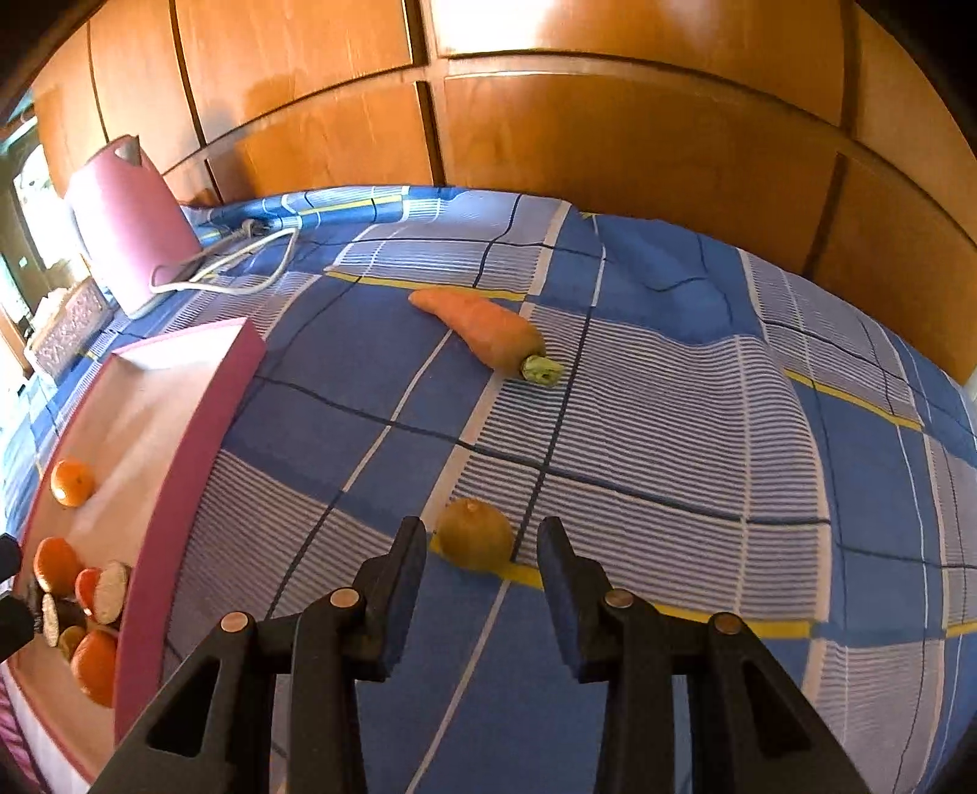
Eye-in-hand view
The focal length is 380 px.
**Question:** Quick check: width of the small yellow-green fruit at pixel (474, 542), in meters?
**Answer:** Around 0.028 meters across.

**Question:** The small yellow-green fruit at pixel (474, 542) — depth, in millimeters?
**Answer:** Maybe 122 millimeters.

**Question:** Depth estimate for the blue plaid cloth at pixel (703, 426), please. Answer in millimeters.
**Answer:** Roughly 158 millimeters from the viewpoint.

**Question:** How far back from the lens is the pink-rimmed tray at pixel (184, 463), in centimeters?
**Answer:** Estimated at 14.0 centimeters.

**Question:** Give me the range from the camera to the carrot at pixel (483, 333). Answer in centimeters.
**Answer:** Roughly 18.2 centimeters from the viewpoint.

